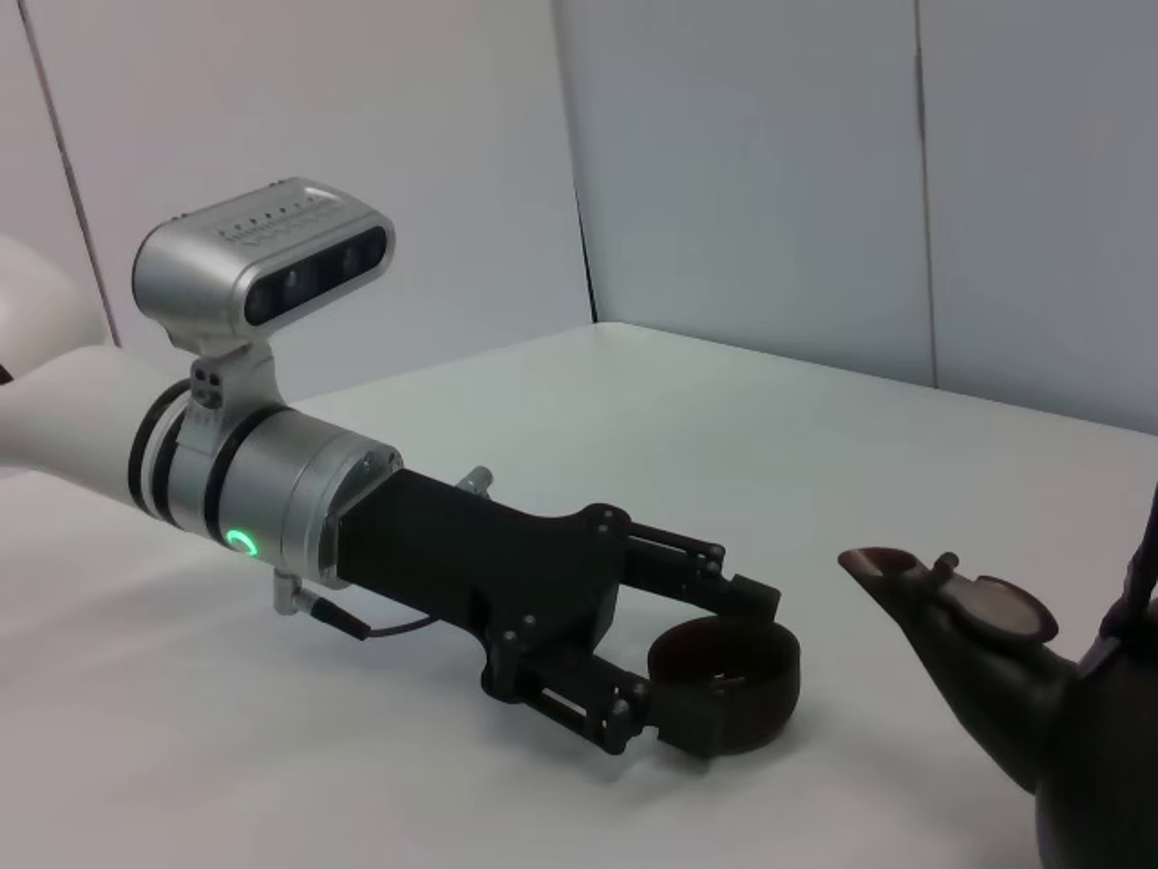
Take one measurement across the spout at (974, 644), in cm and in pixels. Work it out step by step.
True size ~ 2.8 cm
Edges: (932, 676), (1033, 600)
Apparent size = sqrt((1033 - 932)**2 + (676 - 600)**2) = 126 px
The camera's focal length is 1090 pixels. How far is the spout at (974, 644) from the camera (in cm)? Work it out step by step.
Depth = focal length * true size / apparent size = 1090 * 2.8 / 126 = 24.2 cm
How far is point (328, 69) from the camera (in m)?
0.82
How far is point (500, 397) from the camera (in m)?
0.81
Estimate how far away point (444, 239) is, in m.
0.91
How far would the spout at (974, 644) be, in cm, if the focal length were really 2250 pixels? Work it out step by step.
Depth = focal length * true size / apparent size = 2250 * 2.8 / 126 = 50.0 cm
